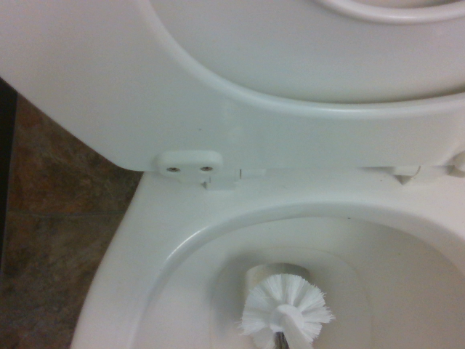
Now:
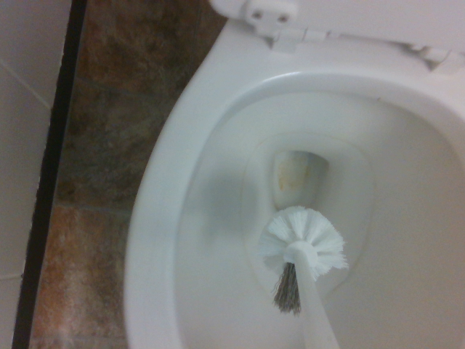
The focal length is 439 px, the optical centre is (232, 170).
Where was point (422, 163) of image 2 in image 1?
[413, 276]
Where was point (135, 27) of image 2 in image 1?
[73, 142]
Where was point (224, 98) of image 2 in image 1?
[154, 263]
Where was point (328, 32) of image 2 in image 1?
[269, 168]
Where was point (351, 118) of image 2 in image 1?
[321, 228]
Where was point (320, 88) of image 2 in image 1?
[274, 220]
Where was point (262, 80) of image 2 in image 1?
[200, 231]
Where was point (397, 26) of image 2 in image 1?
[351, 152]
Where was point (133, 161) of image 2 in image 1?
[85, 294]
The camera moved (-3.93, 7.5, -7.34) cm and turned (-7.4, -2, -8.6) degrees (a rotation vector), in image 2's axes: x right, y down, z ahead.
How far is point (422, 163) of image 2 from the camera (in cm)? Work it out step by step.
Match in image 1: (413, 276)
Lens distortion: small
Corrected for the turn = (413, 276) rotated by (7.4, 2, 8.6) degrees = (413, 245)
Parallax in y = 245 - 163 = 82 px
Pixels from centre = 245 - 170 = 75 px
Depth = (focal length × move down - pixels from centre × move ahead) / parallax = (439 × 7.5 - 75 × (-7.34)) / 82 = (3292.5 - (-550.5)) / 82 = 3843 / 82 = 46.9 cm
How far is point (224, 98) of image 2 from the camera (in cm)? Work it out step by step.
Match in image 1: (154, 263)
Lens distortion: small
Corrected for the turn = (154, 263) rotated by (7.4, 2, 8.6) degrees = (162, 194)
Parallax in y = 194 - 98 = 96 px
Pixels from centre = 194 - 170 = 24 px
Depth = (focal length × move down - pixels from centre × move ahead) / parallax = (439 × 7.5 - 24 × (-7.34)) / 96 = (3292.5 - (-176.16)) / 96 = 3468.66 / 96 = 36.1 cm
